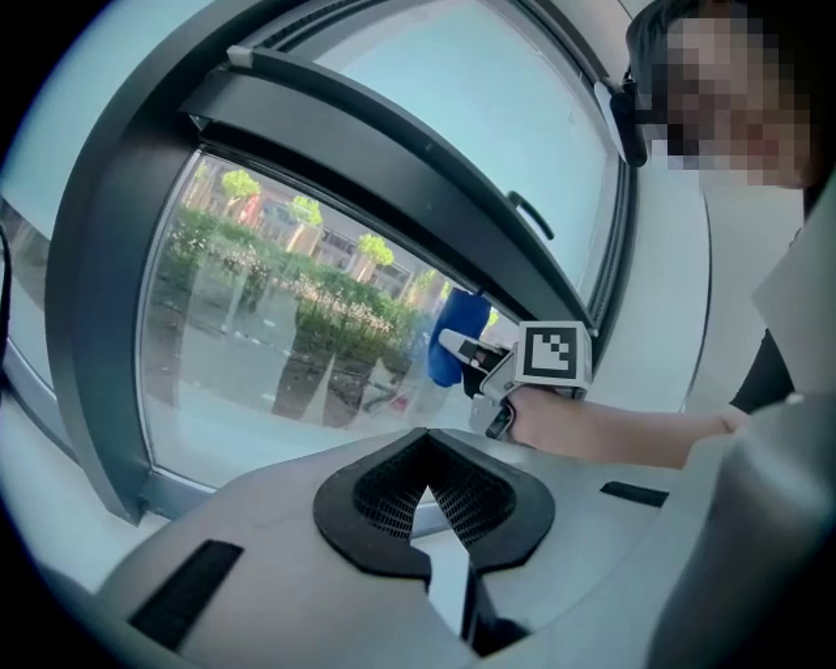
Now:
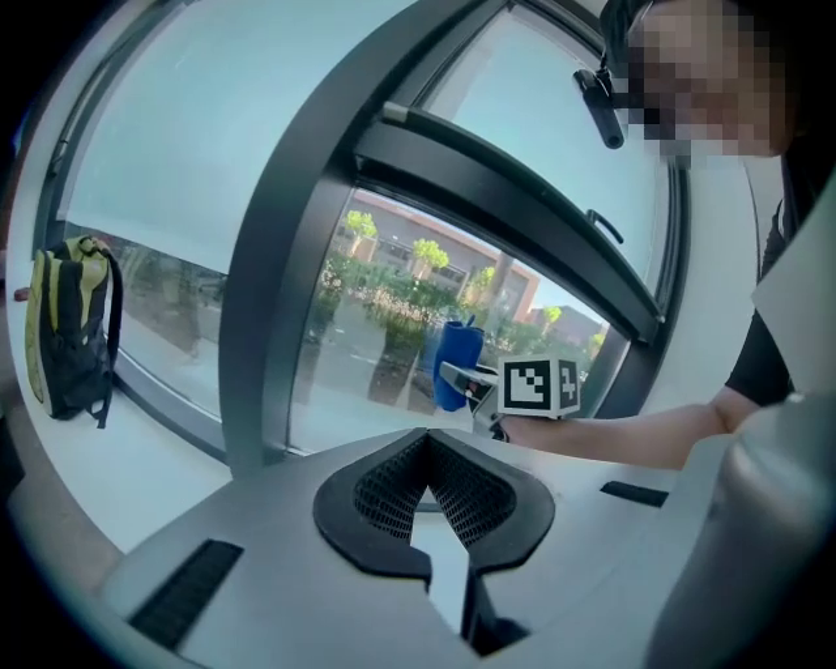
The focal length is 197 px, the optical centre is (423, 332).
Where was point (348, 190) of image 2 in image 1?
[185, 155]
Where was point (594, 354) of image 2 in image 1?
hidden
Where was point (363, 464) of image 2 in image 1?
on the gripper
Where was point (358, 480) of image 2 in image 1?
on the gripper
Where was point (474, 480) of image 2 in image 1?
on the gripper
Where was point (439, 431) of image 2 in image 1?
on the gripper
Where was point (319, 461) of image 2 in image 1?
on the gripper
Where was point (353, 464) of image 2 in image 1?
on the gripper
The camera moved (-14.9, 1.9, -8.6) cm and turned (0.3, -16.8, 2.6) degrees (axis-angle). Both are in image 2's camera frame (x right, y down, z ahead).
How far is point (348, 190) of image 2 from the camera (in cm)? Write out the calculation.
Match in image 1: (185, 155)
Lens distortion: too large to triangulate
Depth ≈ 25.9 cm
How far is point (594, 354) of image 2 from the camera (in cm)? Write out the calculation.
Match in image 1: hidden, so can't triangulate
Depth ≈ 49.7 cm
